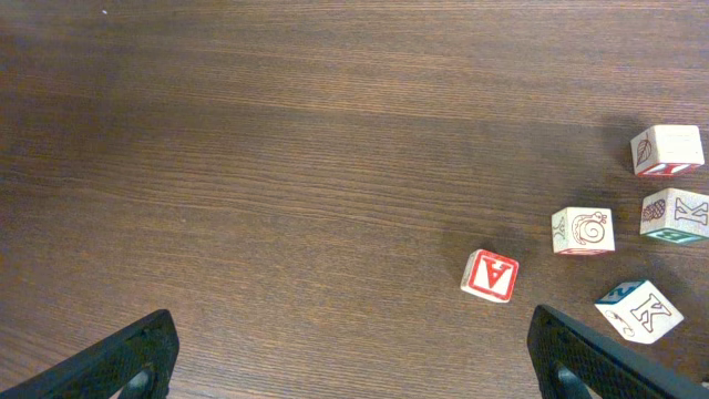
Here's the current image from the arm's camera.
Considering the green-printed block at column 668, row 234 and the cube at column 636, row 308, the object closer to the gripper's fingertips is the cube.
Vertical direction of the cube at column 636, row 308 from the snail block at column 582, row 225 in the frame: down
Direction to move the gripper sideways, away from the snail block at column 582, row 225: left.
